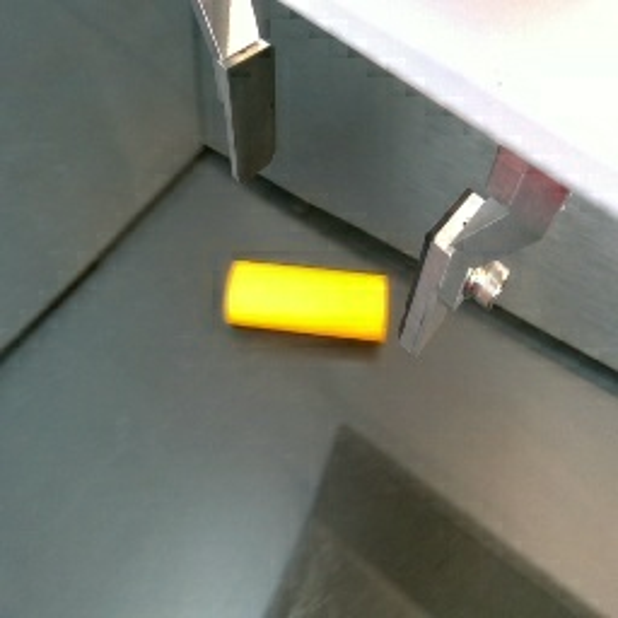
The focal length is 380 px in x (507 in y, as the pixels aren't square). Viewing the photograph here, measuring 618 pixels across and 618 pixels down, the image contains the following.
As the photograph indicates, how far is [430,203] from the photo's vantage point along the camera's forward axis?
259 millimetres

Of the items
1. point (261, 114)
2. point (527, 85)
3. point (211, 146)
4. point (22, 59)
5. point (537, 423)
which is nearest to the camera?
point (527, 85)

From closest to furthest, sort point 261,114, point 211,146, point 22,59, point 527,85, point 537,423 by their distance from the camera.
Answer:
point 527,85 → point 261,114 → point 537,423 → point 22,59 → point 211,146

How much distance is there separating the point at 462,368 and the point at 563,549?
3.35 inches

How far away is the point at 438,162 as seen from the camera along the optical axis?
0.841 ft

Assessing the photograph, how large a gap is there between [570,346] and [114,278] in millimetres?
314

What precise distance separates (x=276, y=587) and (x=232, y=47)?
184 mm

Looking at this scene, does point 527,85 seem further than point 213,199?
No

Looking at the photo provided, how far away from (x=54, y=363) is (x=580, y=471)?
0.318 metres

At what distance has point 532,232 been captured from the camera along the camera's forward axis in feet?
0.307

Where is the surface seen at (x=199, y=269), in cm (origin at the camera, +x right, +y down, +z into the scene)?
(-7.5, -2.3, 27.7)

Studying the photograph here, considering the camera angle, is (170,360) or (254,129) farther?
(170,360)

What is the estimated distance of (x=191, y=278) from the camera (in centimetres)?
27.3

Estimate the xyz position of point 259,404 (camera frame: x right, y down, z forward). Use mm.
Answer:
(-25, 42, 227)

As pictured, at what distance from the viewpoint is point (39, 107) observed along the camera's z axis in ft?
0.836

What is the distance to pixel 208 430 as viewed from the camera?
0.723 feet

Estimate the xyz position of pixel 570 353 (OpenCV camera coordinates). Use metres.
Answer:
(0.172, 0.020, 0.240)

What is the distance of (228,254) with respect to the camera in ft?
0.930

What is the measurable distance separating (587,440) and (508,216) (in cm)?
17.8

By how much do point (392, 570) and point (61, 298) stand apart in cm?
25.1

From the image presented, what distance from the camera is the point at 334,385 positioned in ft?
0.762

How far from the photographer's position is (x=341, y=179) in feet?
0.926

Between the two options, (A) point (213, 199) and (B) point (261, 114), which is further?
(A) point (213, 199)
